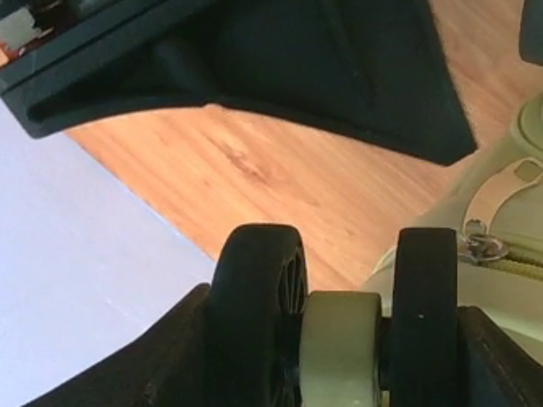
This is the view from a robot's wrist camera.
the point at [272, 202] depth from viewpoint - 0.499 m.
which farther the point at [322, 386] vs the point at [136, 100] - The point at [136, 100].
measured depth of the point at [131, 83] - 0.172 m.
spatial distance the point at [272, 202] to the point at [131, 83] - 0.330 m.
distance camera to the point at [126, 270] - 0.592 m.
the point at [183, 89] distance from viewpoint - 0.170 m.
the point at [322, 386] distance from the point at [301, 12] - 0.096 m.
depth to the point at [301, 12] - 0.177 m.
